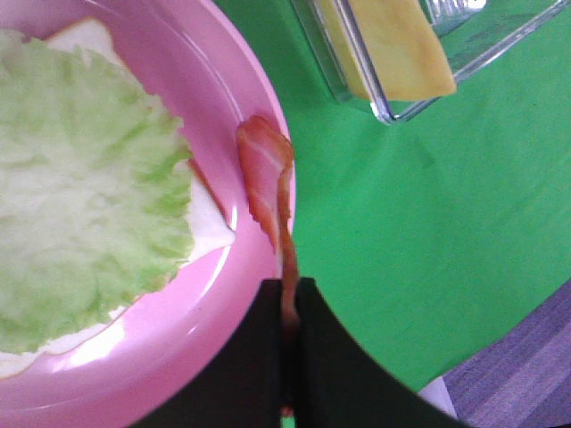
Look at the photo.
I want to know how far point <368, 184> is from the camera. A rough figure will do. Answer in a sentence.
That's 0.26 metres.

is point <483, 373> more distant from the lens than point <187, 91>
yes

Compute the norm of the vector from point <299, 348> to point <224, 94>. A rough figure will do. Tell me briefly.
Approximately 0.14 metres.

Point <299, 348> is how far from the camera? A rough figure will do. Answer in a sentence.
It's 0.09 metres away.

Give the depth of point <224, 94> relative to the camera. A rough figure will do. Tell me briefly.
Approximately 0.20 metres.

